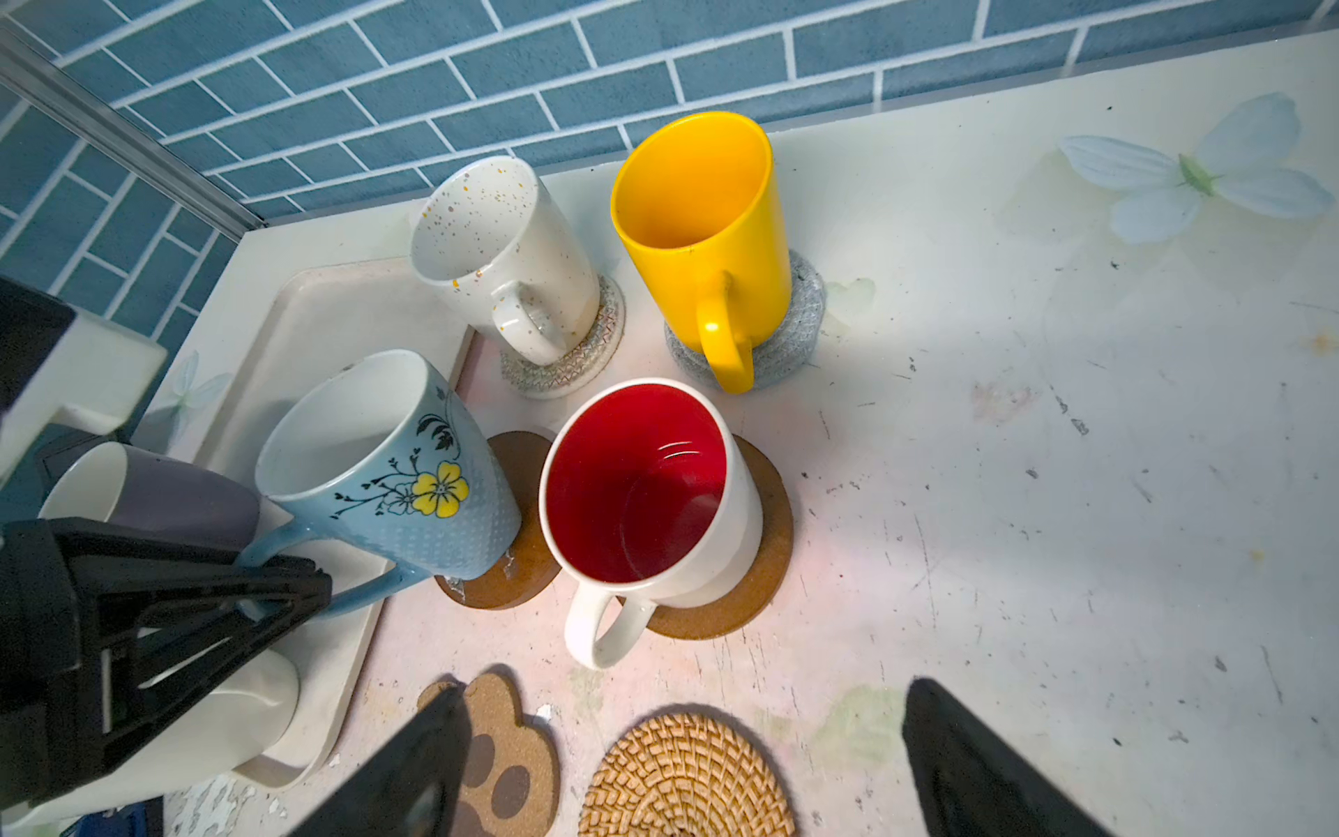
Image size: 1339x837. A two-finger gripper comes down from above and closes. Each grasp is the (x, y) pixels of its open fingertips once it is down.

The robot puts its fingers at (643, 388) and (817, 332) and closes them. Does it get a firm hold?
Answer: No

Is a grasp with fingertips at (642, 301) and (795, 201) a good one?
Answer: Yes

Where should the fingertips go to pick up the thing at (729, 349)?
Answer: [[626, 271], [792, 207]]

